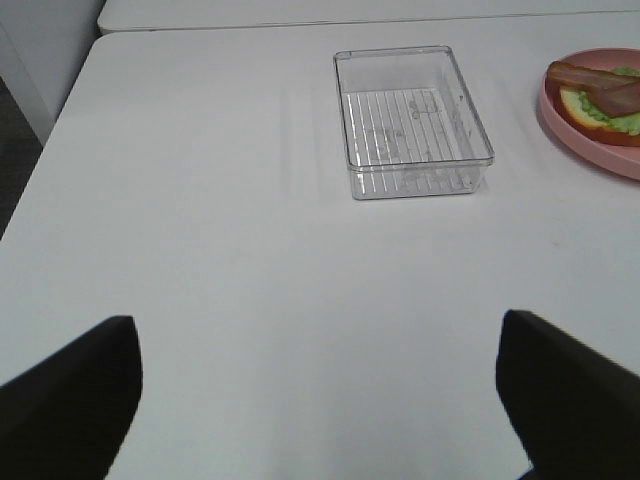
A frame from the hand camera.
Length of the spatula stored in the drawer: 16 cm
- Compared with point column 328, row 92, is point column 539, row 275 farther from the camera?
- no
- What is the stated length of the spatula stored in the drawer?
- The stated length of the spatula is 16 cm.
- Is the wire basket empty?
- Yes, the wire basket is empty.
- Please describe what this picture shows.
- The picture shows a white surface with an empty wire basket near the back, a pink dish of food at the right edge, and two dark gripper fingers in the lower corners.
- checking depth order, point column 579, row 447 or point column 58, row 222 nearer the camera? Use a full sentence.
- Between point column 579, row 447 and point column 58, row 222, the lens is nearest to point column 579, row 447.
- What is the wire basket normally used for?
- Holding or draining items
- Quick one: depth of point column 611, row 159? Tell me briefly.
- The scene depth at point column 611, row 159 is 478 mm.
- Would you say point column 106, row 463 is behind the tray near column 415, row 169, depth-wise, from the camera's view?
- no
